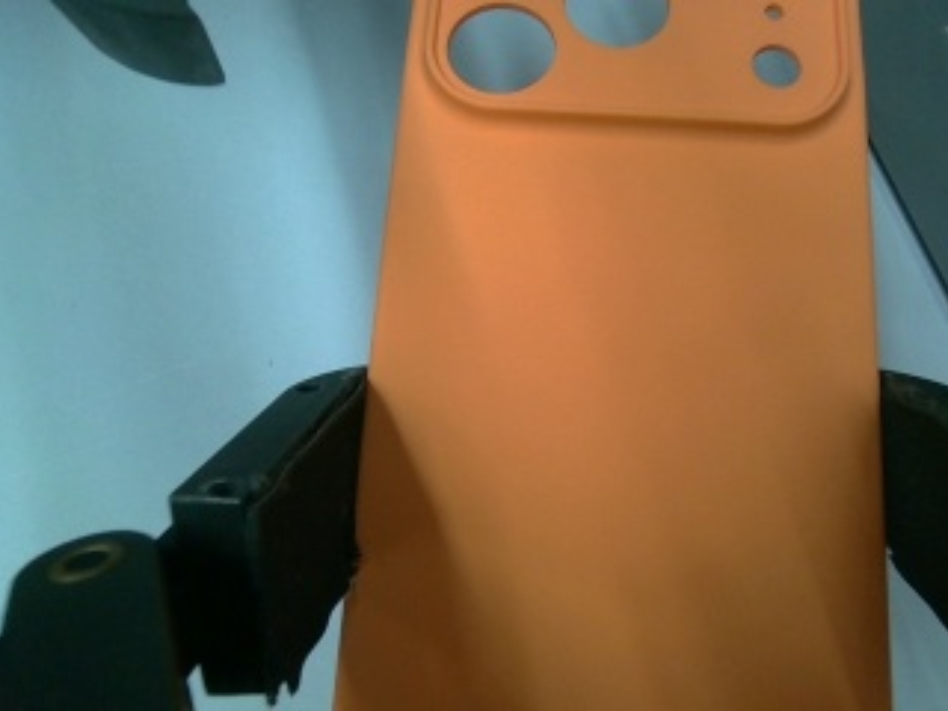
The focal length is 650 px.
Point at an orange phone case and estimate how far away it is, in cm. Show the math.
Pixel: (620, 540)
Edges: (374, 355), (875, 355)
Size in the image = 875 - 374 = 501 px
Physical size ≈ 6.5 cm
Distance from the camera = focal length · physical size / size in the image = 650 · 6.5 / 501 = 8.4 cm
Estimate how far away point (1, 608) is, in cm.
13.4
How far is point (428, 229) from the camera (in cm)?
8.6
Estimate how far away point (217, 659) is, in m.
0.059
